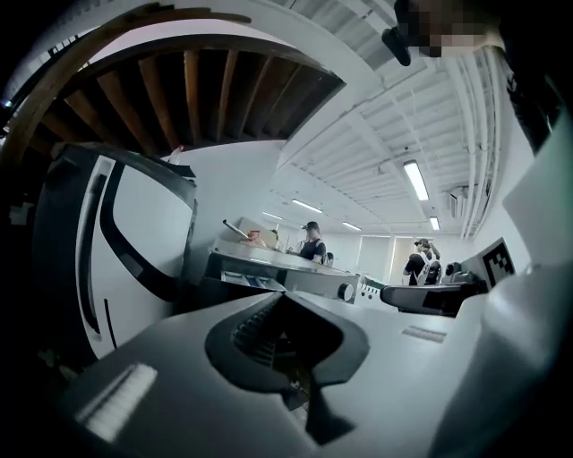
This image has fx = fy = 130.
Along the camera's viewing axis, point (x=288, y=179) is 3.68m out.
Along the camera's viewing axis, point (x=390, y=148) is 1.63m out.
Along the camera's viewing axis, point (x=166, y=230) is 0.38m out.
Along the camera's viewing axis, point (x=293, y=288) is 0.37m out.
